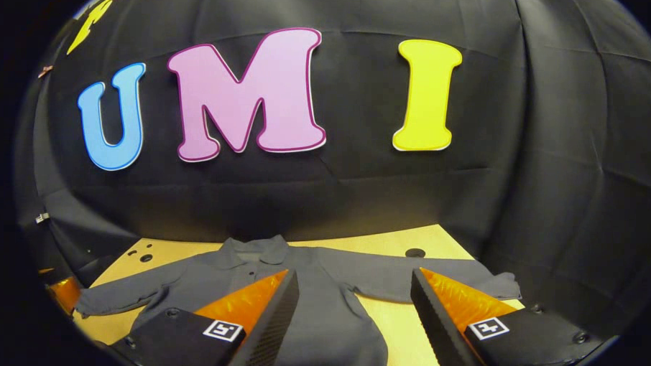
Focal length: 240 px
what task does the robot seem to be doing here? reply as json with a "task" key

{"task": "handling a shirt laid out flat, possibly to fold it"}

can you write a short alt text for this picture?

a gripper's view of a dark grey shirt spread on a table, with big colourful letters on a black backdrop behind it.

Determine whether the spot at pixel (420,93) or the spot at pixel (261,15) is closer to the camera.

spot at pixel (261,15)

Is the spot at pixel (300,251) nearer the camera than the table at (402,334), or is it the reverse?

table at (402,334)

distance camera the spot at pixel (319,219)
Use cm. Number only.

62.8

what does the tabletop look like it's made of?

light-coloured wood

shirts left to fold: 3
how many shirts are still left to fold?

3 shirts

